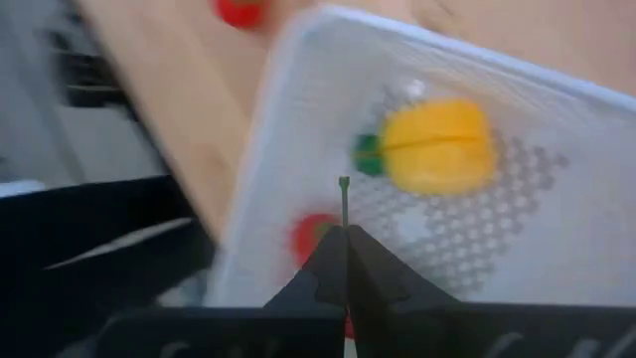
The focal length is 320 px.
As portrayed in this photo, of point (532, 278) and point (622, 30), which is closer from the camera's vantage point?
point (622, 30)

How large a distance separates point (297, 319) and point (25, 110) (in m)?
2.95

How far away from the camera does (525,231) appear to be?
17.6 centimetres

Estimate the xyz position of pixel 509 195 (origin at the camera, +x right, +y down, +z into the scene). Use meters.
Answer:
(0.107, 0.008, 0.176)

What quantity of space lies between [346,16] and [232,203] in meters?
0.20

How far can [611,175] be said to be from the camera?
155 mm

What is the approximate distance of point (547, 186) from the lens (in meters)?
0.17

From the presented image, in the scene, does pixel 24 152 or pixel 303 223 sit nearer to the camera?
pixel 303 223

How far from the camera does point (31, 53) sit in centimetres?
196.9

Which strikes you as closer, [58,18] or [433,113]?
[433,113]

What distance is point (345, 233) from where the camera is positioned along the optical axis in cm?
9.9

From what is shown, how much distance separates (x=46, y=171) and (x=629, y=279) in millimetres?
2873

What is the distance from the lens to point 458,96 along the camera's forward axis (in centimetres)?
18.0

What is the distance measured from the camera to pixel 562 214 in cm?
16.6

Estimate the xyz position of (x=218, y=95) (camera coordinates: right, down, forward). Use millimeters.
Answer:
(-81, -70, 268)

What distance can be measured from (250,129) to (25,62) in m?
2.62

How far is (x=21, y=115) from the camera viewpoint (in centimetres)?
222.0

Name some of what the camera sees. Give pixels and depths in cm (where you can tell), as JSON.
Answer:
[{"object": "thin green stem", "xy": [345, 203]}, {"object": "yellow pepper", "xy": [436, 146], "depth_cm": 14.8}]
